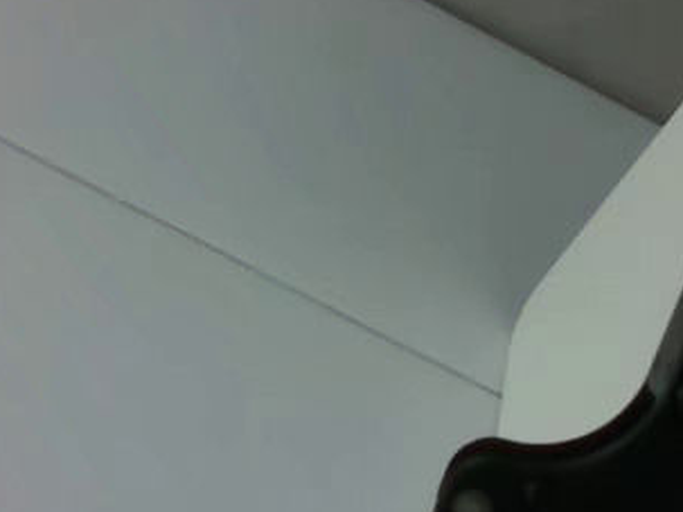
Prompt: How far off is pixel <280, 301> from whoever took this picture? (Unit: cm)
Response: The depth is 67.3 cm.

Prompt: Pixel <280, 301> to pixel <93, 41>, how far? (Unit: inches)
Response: 7.3 in

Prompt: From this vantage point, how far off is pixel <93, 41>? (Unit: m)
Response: It's 0.742 m away.

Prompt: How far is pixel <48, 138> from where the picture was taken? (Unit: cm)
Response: Close to 67.1 cm.

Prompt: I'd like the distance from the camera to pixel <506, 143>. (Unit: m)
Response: I'd estimate 0.868 m.

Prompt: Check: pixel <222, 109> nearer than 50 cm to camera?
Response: No

